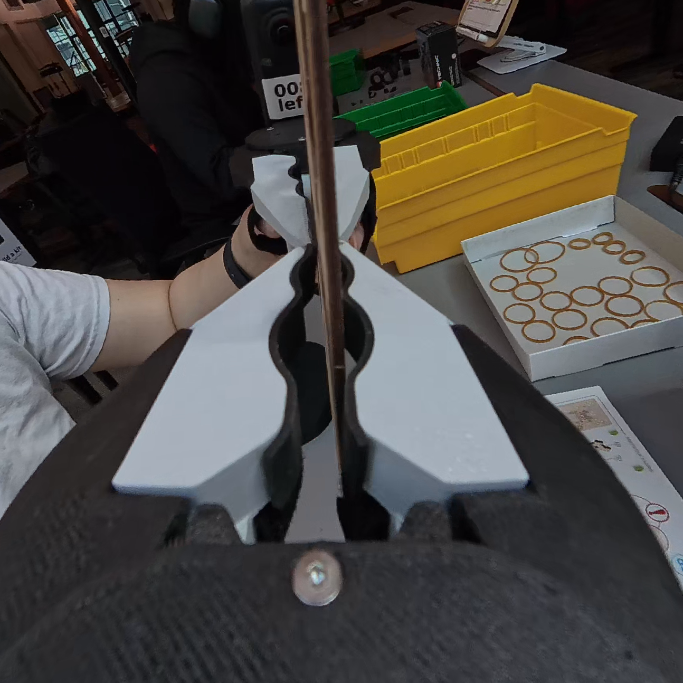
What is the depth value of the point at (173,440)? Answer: 7.3 cm
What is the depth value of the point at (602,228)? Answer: 46.9 cm
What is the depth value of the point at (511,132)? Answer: 59.9 cm
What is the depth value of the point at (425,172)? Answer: 62.3 cm
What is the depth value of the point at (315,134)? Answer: 8.6 cm
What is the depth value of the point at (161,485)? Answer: 6.7 cm
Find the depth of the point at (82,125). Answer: 115.2 cm
